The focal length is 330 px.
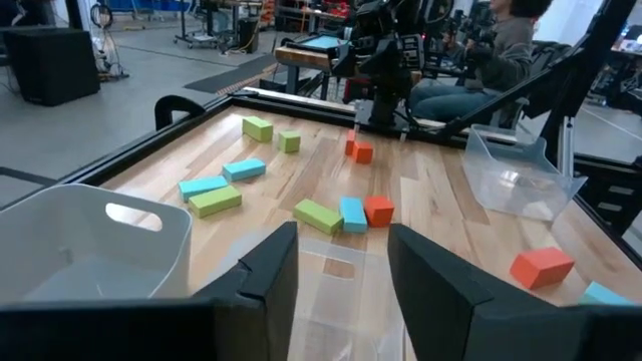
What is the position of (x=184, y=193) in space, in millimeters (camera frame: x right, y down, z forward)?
(-182, 13, 423)

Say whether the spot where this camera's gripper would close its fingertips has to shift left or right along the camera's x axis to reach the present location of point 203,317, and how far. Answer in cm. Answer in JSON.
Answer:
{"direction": "left", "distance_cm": 2.4}

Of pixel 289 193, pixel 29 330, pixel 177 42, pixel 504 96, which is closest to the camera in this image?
pixel 29 330

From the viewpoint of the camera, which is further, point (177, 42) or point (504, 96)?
point (177, 42)

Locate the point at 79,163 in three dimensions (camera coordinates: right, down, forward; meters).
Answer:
(-1.537, -0.122, 2.029)

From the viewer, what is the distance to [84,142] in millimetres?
2281

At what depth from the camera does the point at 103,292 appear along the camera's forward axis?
29.0 centimetres

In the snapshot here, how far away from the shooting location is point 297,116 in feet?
2.588

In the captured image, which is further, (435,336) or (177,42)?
(177,42)

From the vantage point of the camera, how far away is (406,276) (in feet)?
0.289

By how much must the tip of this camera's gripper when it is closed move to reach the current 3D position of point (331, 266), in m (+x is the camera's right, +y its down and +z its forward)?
(-0.001, 0.073, 0.252)

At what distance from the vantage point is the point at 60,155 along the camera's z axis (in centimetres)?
208.3

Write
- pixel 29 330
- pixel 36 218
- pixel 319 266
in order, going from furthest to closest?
pixel 319 266
pixel 36 218
pixel 29 330

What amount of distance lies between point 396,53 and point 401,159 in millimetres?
205

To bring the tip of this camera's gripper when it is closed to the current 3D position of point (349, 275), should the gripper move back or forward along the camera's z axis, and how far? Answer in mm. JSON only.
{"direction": "forward", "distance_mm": 245}

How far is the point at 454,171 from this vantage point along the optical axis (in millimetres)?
627

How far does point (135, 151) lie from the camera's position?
1.656 feet

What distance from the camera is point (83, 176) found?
0.426 m

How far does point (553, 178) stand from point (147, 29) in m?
6.152

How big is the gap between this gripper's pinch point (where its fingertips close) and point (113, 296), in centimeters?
27.8

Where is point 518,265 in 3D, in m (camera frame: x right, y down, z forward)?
(0.229, 0.096, 0.379)

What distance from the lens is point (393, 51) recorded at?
20.91 inches

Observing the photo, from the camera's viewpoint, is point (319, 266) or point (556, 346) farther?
point (319, 266)

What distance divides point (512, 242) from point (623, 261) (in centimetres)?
15.0

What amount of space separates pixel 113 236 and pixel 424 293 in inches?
12.46

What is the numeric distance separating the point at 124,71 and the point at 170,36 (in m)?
1.753

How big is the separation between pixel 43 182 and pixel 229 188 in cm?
200.4
